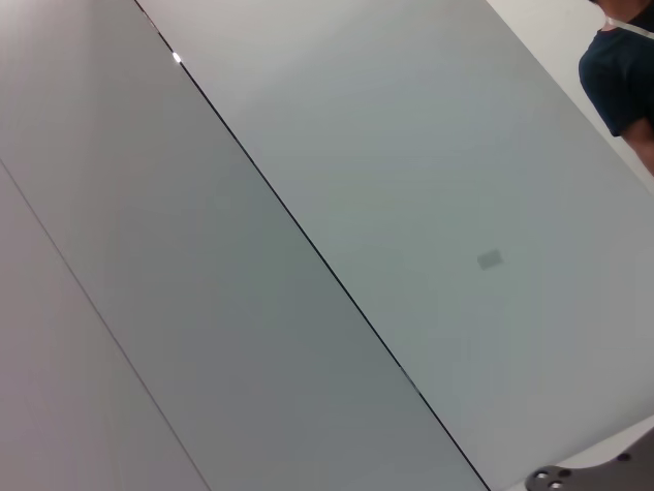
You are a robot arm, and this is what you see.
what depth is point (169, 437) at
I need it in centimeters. Approx. 58.8 cm
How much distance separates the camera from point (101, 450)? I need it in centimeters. Approx. 53.2 cm
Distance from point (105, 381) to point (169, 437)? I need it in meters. Approx. 0.079 m
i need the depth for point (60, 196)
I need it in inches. Approx. 25.8 in
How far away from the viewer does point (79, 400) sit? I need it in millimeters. Approx. 545 mm
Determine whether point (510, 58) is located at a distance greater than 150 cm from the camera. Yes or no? No
